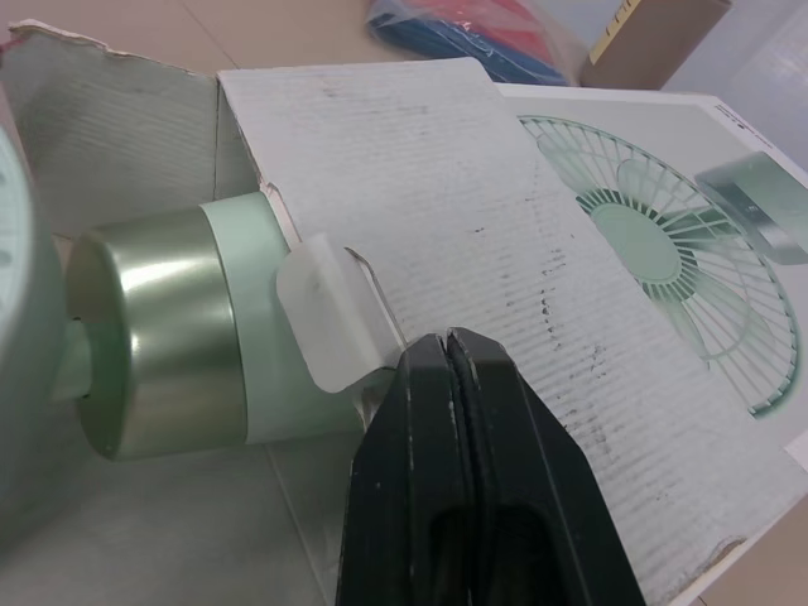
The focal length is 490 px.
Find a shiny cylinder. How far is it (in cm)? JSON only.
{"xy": [153, 333], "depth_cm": 8.7}
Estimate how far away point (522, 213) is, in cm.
12.6
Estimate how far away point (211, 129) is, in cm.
12.5
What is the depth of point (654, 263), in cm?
13.6
